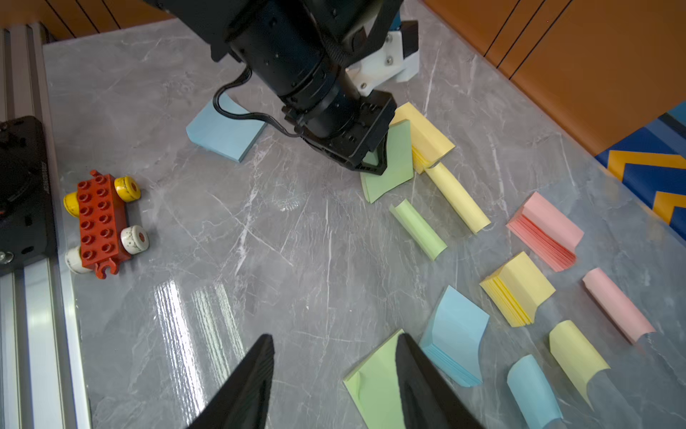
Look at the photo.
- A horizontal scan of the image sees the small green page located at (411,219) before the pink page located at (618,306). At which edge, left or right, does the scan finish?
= right
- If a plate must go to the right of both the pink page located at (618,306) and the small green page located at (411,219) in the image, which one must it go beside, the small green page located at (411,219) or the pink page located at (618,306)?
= the pink page
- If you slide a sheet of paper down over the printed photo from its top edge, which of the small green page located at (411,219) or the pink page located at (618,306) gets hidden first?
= the small green page
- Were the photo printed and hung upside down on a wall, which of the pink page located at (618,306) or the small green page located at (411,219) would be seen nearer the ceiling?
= the pink page
